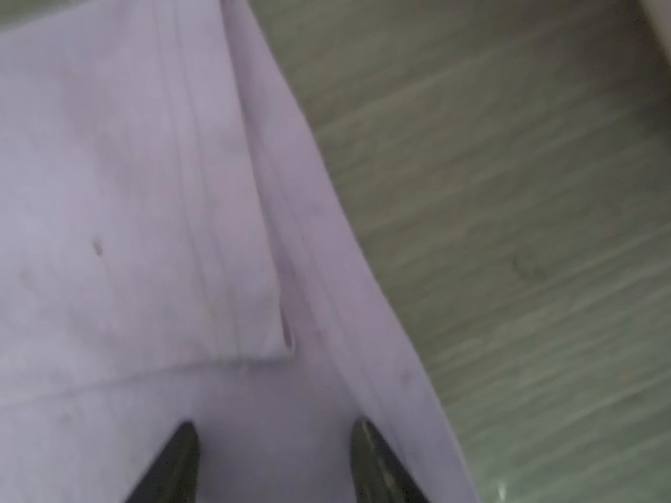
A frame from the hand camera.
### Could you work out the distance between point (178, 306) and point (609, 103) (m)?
About 0.133 m apart.

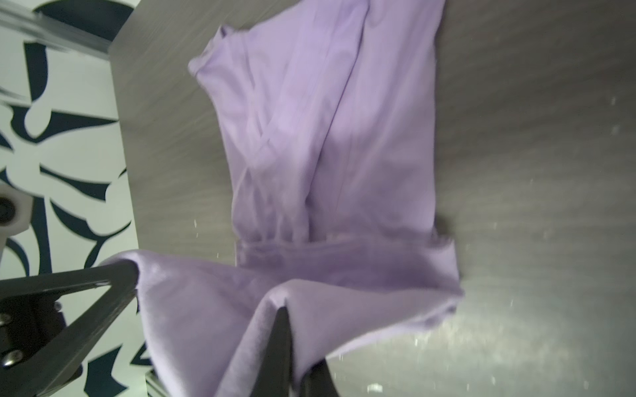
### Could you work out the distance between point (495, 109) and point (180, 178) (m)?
About 0.399 m apart.

